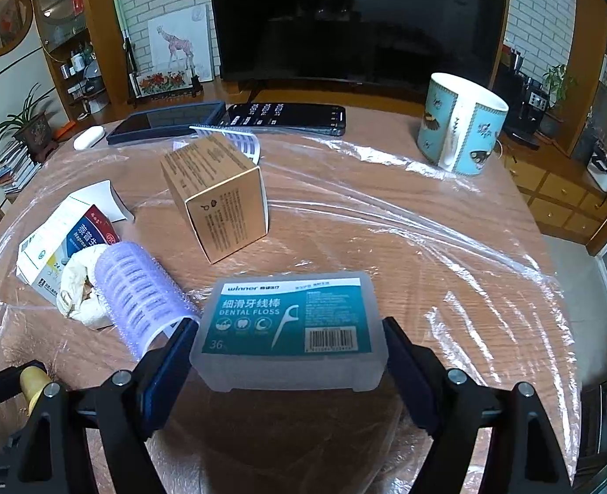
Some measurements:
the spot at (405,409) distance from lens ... 115 mm
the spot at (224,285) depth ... 131 mm
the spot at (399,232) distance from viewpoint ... 186 mm
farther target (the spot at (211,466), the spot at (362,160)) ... the spot at (362,160)
